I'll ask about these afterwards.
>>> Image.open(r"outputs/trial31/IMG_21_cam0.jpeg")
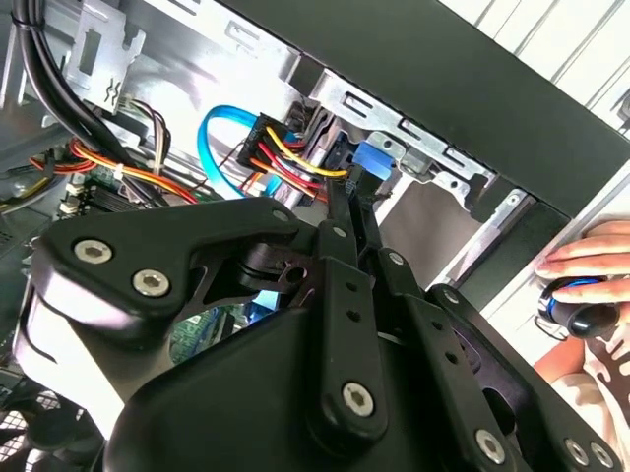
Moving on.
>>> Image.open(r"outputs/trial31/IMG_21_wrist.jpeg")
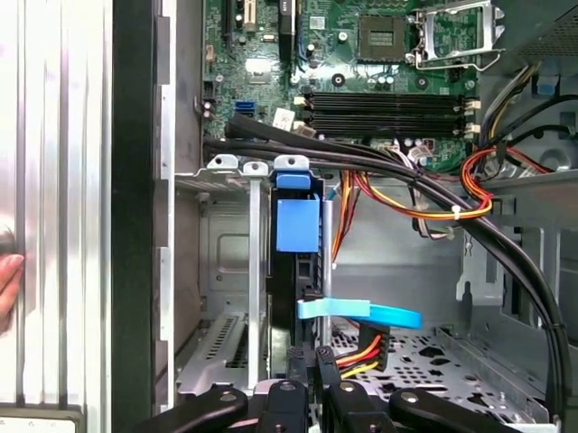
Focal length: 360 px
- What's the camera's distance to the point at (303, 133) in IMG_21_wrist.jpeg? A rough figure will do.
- 26 cm.
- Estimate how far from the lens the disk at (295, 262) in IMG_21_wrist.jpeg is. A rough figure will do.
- 18 cm.
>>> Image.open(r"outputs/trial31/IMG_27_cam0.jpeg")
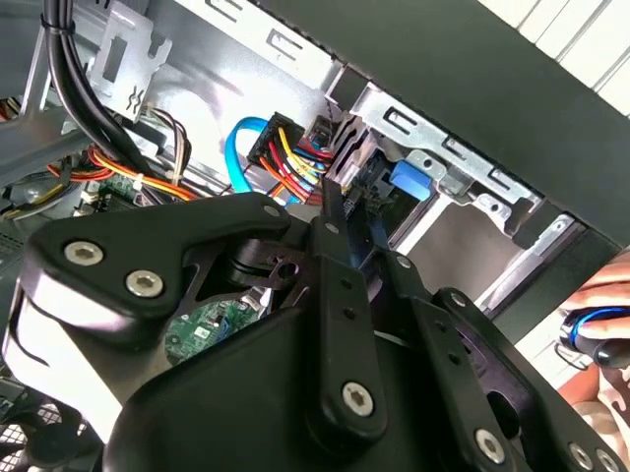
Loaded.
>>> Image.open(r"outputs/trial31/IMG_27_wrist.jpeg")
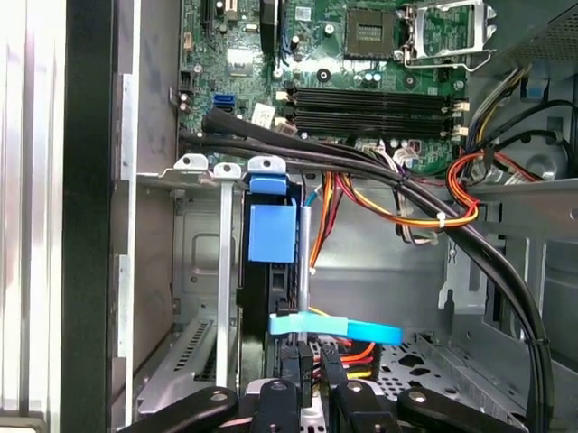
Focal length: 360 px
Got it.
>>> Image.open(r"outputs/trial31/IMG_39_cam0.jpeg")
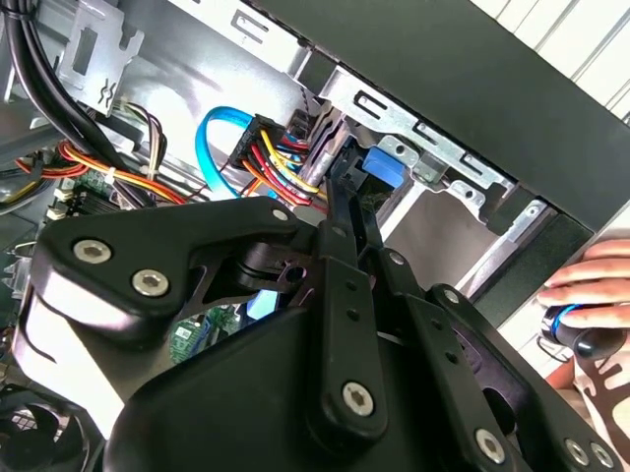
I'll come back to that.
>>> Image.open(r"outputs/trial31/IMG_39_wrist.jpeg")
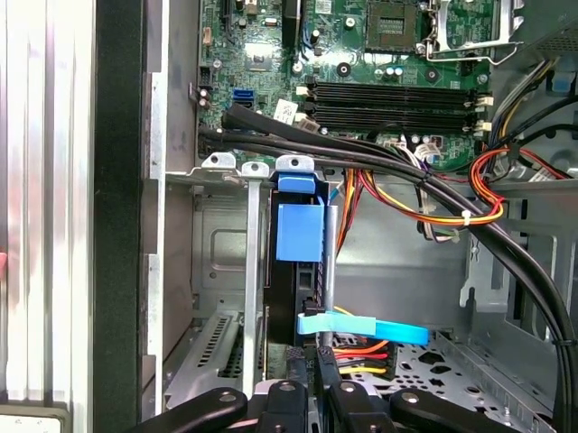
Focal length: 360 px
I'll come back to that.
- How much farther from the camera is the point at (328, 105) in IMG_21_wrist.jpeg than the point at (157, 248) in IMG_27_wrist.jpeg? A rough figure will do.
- 5 cm.
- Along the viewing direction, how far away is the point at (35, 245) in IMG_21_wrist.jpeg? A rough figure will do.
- 33 cm.
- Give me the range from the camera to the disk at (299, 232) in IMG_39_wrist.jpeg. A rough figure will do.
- 16 cm.
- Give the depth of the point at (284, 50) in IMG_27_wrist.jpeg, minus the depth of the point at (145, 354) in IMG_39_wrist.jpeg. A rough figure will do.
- 14 cm.
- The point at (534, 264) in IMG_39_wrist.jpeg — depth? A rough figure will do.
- 21 cm.
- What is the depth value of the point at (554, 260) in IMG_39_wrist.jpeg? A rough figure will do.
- 22 cm.
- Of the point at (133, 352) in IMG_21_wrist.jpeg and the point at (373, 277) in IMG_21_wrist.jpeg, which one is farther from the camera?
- The point at (373, 277) in IMG_21_wrist.jpeg.
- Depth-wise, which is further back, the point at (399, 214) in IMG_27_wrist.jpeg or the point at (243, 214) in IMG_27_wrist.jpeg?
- The point at (399, 214) in IMG_27_wrist.jpeg.
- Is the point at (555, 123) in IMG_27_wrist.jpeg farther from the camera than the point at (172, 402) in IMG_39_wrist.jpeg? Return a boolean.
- True
